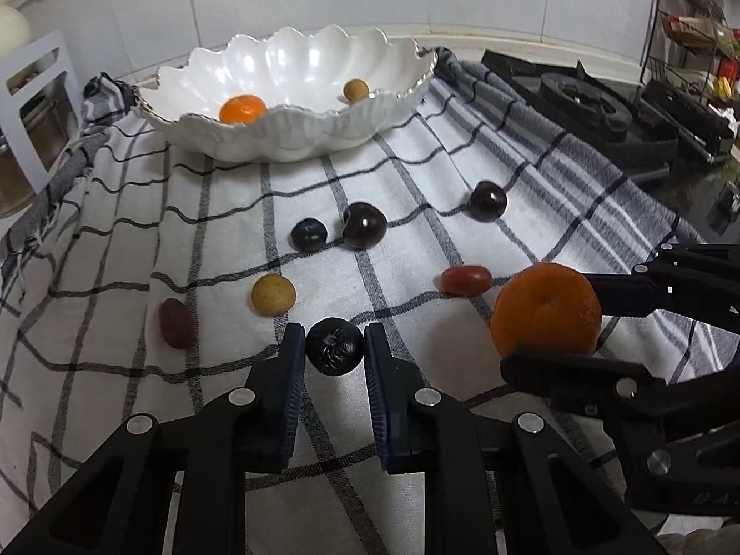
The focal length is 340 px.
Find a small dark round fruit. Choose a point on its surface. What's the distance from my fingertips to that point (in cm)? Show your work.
Where the fingertips would meet: at (332, 334), depth ≈ 13.1 cm
Small dark round fruit: at (332, 345), depth ≈ 11.8 cm
Forward = object depth − fingertip depth = 11.8 − 13.1 = -1.3 cm
Right of the fingertips ≈ 0.0 cm
Down from the fingertips ≈ 0.1 cm
Distance = √(forward² + right² + down²) = √((-1.3)² + 0.0² + 0.1²) = 1.3 cm
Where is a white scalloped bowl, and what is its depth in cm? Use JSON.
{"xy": [298, 75], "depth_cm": 38.8}
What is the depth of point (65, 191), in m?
0.268
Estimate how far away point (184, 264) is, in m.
0.207
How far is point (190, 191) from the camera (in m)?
0.259
